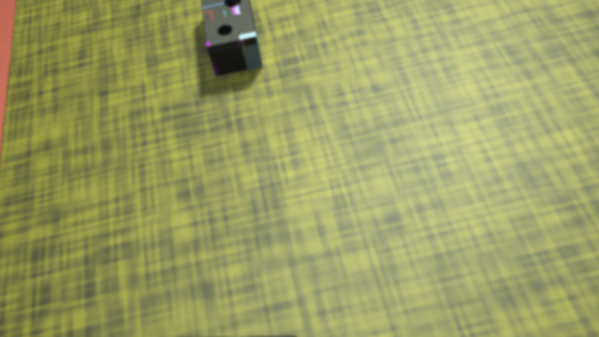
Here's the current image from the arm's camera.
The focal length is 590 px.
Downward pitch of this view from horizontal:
59 deg
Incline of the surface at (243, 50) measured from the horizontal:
90 deg
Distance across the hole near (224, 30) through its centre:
1.0 cm
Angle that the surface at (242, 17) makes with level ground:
0 deg
